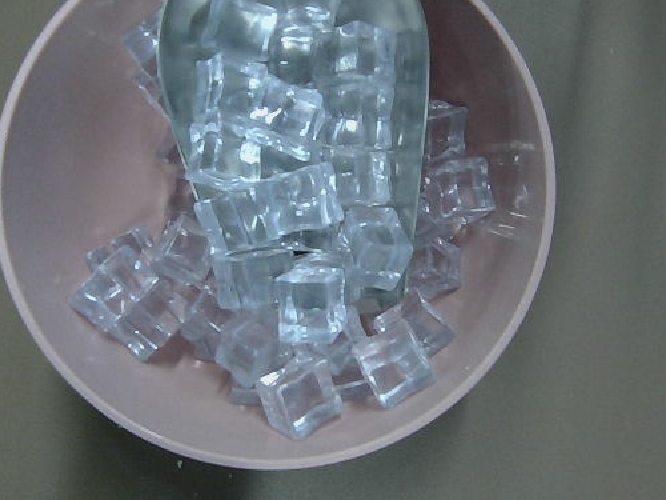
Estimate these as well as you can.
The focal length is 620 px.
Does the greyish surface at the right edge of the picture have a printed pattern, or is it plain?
Plain, no printed pattern
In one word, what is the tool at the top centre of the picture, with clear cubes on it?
Scoop
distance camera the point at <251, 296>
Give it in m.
0.232 metres
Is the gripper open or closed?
No gripper fingers can be seen in the photo, so it isn't possible to tell.
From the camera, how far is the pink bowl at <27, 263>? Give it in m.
0.227 metres
